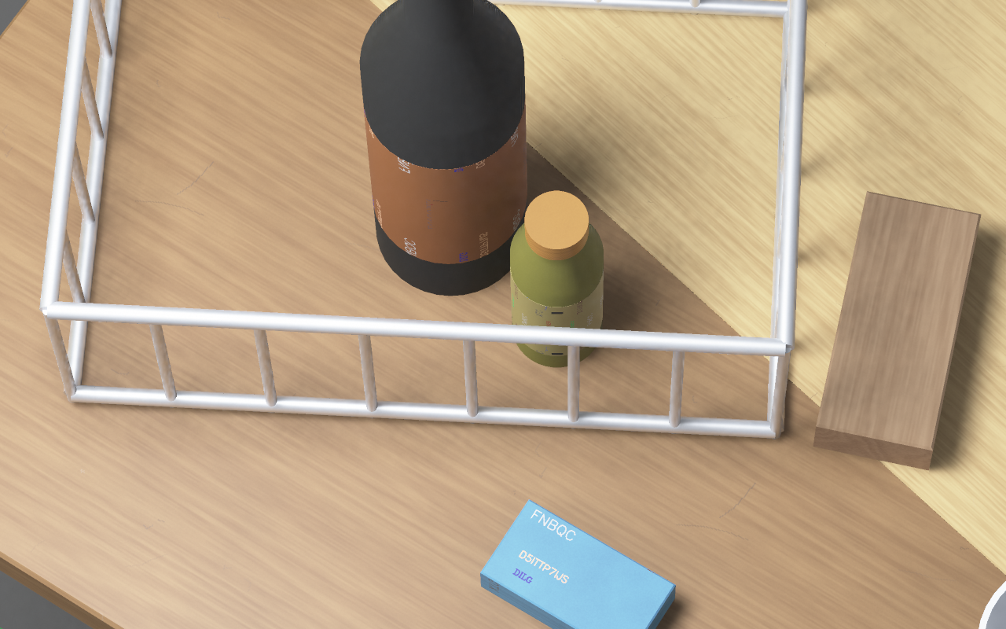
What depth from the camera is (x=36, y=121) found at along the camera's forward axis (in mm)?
2206

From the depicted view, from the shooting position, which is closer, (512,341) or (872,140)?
(512,341)

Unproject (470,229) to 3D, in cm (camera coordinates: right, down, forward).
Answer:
(-1.6, -4.1, 209.4)

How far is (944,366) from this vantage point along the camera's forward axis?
2.12 meters

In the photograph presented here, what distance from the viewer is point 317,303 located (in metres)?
2.17

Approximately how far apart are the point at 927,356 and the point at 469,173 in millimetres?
252

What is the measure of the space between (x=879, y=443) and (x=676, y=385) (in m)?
0.11

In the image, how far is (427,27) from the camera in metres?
1.94

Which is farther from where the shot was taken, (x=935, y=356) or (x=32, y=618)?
(x=32, y=618)

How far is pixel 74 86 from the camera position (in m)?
2.08

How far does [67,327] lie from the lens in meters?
2.16

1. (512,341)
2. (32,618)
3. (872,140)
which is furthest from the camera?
(32,618)

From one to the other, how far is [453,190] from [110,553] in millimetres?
250

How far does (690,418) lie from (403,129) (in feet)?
0.77

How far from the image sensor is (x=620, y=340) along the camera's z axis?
2.03m

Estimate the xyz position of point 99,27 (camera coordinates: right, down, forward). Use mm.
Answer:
(-201, -143, 2174)

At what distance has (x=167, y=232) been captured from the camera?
2.18 meters

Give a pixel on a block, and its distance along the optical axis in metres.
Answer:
(897, 331), 2.123 metres
